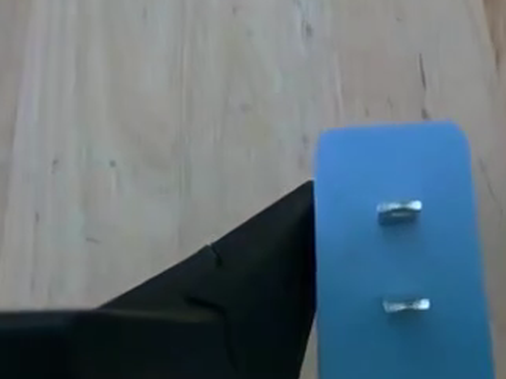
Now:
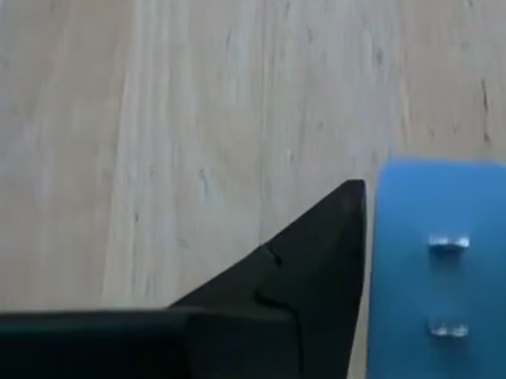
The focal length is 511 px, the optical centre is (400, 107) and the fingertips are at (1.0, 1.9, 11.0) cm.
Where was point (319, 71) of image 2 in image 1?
[244, 48]
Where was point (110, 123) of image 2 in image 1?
[7, 111]
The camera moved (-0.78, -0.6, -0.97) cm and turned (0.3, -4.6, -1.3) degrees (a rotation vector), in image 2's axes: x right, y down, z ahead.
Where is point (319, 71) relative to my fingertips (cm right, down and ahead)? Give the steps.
Match in image 1: (244, 48)
Lens distortion: small
Corrected for the turn = (244, 48) rotated by (-0.3, 4.6, 1.3) degrees = (289, 49)
Parallax in x = 289 - 319 = -30 px
Pixels from centre = 289 - 400 = -111 px
Depth = (focal length * move right - pixels from centre * move ahead) / parallax = (511 * (-0.78) - (-111) * (-0.97)) / (-30) = (-398.58 - 107.67) / (-30) = -506.25 / (-30) = 16.9 cm
Right of the camera = (x - centre x) * depth / focal length = (319 - 400) * 16.9 / 511 = -2.7 cm
Down from the camera = (y - centre y) * depth / focal length = (71 - 107) * 16.9 / 511 = -1.2 cm
From the fingertips = (right, down, depth) - fingertips = (-2.7, -1.2, 16.9) - (1.0, 1.9, 11.0) = (-3.7, -3.1, 5.9) cm
Would closing now pinch that exact spot? no
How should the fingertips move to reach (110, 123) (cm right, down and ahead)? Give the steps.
Match in image 1: (7, 111)
Lens distortion: too large to triangulate
Estimated depth: about 16.3 cm
Right of the camera = (x - centre x) * depth / focal length = (110 - 400) * 16.3 / 511 = -9.3 cm
Down from the camera = (y - centre y) * depth / focal length = (123 - 107) * 16.3 / 511 = 0.5 cm
From the fingertips = (right, down, depth) - fingertips = (-9.3, 0.5, 16.3) - (1.0, 1.9, 11.0) = (-10.3, -1.4, 5.3) cm
Would closing now pinch that exact spot? no
